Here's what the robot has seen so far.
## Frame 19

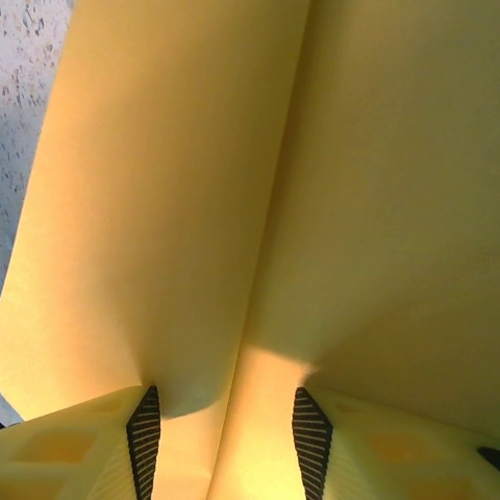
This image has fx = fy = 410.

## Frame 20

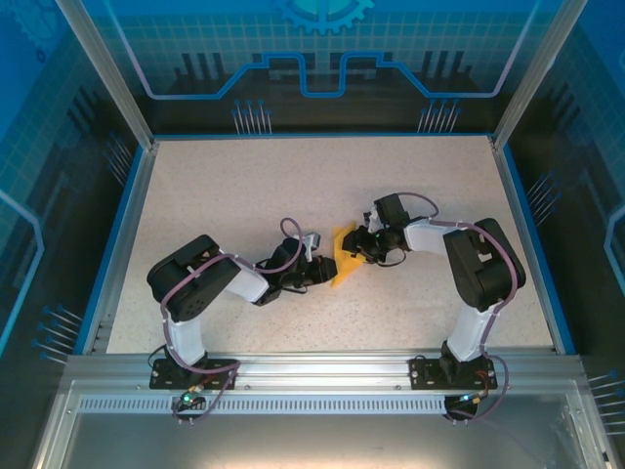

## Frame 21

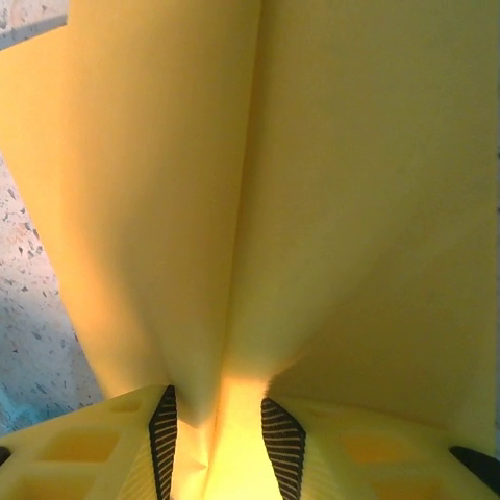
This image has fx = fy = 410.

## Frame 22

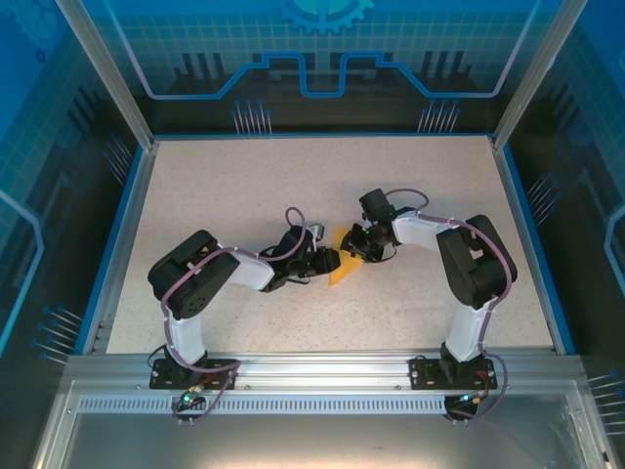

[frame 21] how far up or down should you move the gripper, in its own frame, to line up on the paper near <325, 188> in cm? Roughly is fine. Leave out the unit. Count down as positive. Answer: -5
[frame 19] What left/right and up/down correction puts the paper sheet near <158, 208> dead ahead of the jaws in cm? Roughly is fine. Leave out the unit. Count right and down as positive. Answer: (-2, -4)
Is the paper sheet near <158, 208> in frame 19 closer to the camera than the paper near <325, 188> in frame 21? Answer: No.
